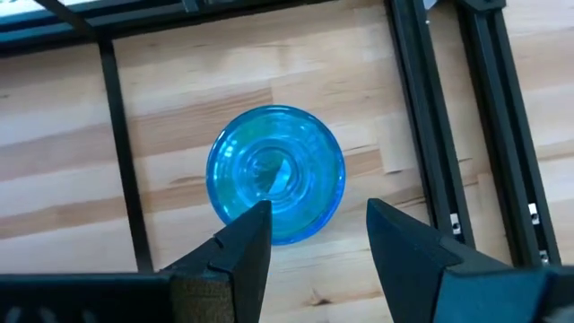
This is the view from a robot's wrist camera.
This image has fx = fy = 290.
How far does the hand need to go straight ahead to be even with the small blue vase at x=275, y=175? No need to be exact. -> 3 centimetres.
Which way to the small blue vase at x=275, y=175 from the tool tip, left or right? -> Left.
